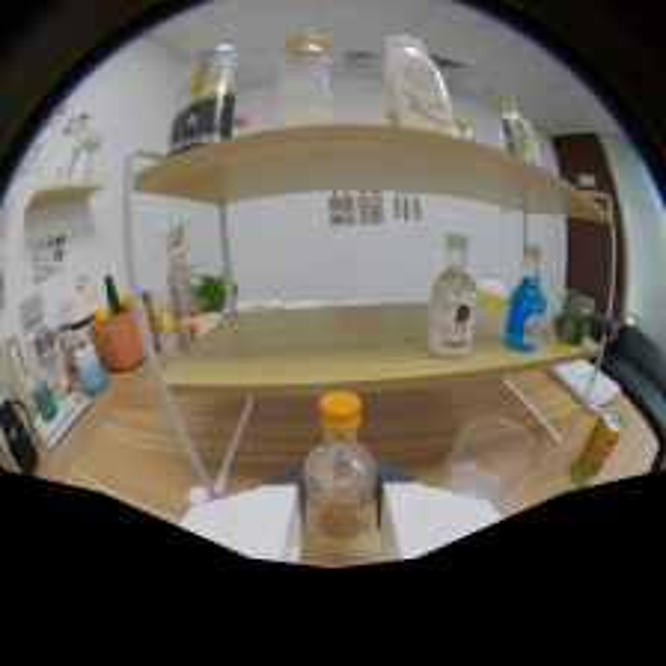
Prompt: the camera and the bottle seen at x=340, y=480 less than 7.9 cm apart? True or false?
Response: false

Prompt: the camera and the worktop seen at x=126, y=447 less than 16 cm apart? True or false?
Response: false

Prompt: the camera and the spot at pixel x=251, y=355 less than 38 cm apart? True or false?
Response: true

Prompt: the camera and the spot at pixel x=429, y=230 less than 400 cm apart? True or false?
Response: true

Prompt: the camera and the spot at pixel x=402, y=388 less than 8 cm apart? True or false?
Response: false

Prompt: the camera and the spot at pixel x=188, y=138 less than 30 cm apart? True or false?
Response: true

